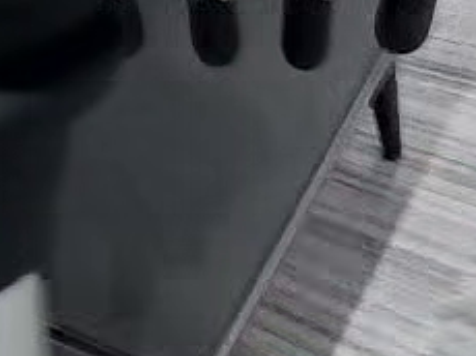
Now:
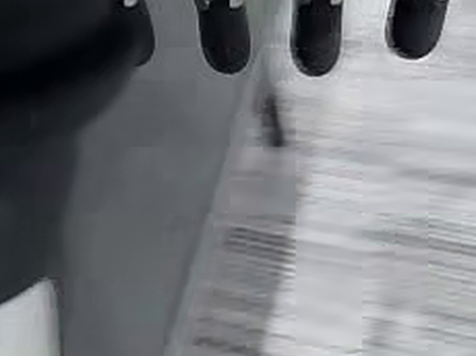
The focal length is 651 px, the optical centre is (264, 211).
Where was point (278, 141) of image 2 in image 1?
[395, 153]
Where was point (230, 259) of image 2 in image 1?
[327, 249]
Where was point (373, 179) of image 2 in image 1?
out of view
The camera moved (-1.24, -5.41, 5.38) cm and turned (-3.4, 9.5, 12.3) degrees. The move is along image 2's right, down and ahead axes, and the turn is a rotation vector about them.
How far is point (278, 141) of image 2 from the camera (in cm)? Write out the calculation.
In image 1: (395, 153)
Lens distortion: small
With the camera's turn undone = (395, 153) rotated by (3.4, -9.5, -12.3) degrees = (267, 100)
Parallax in y = 100 − 141 = -41 px
Pixels from centre = 100 − 211 = -111 px
Depth = (focal length × move down − pixels from centre × move ahead) / parallax = (651 × (-5.41) − (-111) × 5.38) / (-41) = (-3521.91 − (-597.18)) / (-41) = -2924.73 / (-41) = 71.3 cm
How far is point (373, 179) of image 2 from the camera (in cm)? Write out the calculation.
In image 1: out of view, so can't triangulate
Depth ≈ 66.8 cm
